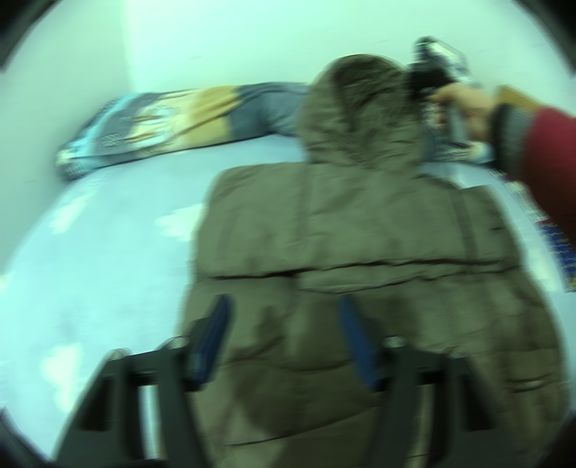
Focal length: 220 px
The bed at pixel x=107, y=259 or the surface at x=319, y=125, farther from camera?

surface at x=319, y=125

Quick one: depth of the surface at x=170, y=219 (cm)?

30.7

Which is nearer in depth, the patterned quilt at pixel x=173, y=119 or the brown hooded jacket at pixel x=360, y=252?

brown hooded jacket

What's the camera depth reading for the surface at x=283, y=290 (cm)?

19.1

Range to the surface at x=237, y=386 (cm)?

13.1

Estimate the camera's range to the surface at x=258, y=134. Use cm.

51.0

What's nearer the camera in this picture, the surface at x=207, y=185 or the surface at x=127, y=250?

surface at x=127, y=250

